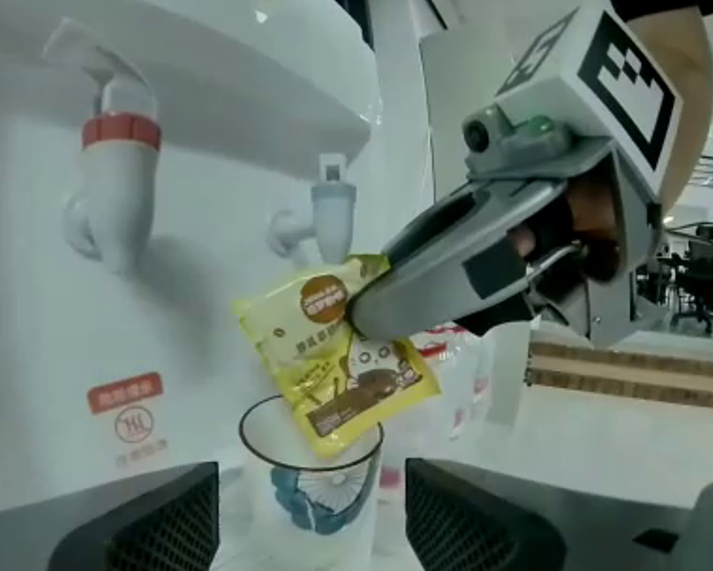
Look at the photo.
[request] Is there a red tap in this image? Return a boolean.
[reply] True
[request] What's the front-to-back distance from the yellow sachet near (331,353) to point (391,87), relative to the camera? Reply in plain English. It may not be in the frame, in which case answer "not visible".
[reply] Relative to the yellow sachet near (331,353), point (391,87) is further back by 1.336 m.
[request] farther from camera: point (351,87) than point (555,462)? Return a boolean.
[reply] False
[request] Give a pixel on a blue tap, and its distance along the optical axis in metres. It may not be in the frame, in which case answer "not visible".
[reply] (327,204), 0.161 m
